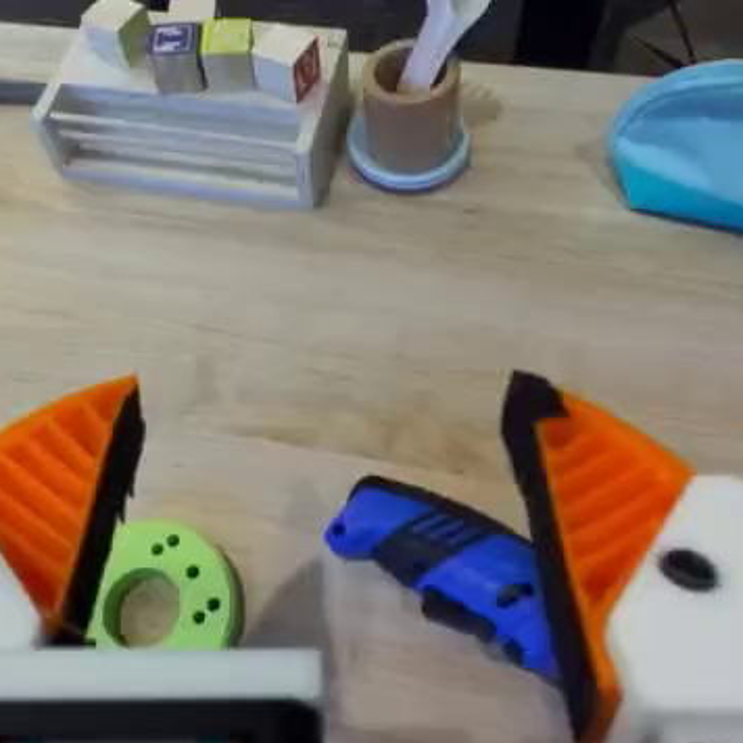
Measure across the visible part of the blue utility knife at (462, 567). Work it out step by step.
True span ≈ 5.5 cm
Edge pixels: (434, 621), (488, 518)
Span in the image = √((488 − 434)² + (621 − 518)²) = 116 px
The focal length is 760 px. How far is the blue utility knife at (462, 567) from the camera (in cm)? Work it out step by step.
Depth = focal length × true span / span in the image = 760 × 5.5 / 116 = 36.0 cm
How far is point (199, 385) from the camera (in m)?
0.440
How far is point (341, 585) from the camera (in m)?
0.379
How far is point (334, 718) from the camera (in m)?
0.351
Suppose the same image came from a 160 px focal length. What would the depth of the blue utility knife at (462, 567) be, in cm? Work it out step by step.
Depth = focal length × true span / span in the image = 160 × 5.5 / 116 = 7.6 cm
